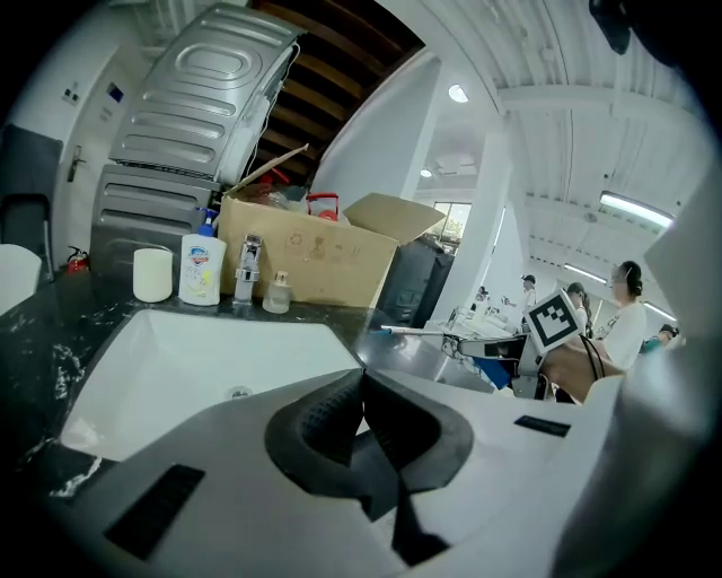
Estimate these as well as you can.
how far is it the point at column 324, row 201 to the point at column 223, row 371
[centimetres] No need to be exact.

55cm.

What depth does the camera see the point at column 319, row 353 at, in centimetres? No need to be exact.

32cm.

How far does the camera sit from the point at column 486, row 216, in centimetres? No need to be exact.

123cm.

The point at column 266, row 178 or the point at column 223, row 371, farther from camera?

The point at column 266, row 178.

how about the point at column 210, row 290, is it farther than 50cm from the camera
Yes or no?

No.

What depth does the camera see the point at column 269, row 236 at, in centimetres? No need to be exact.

39cm.

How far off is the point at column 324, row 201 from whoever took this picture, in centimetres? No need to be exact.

54cm.

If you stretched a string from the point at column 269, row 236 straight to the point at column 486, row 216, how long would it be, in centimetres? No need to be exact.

165cm.

